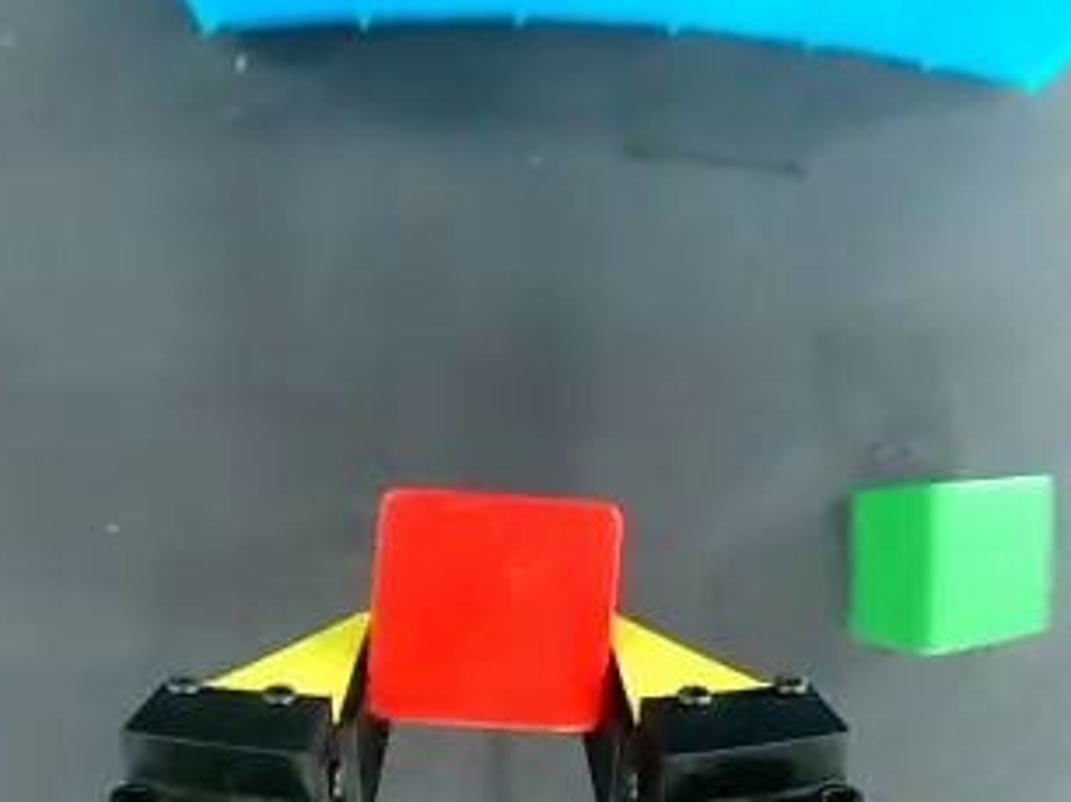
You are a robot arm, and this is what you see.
**Question:** Pretend the robot grabs the red cube at <495, 586> and brings it to the green cube at <950, 565>. Does the gripper carry it left or right in the frame?
**Answer:** right

**Question:** Hey, can you tell me if the red cube at <495, 586> is narrower than 3 in?
**Answer:** yes

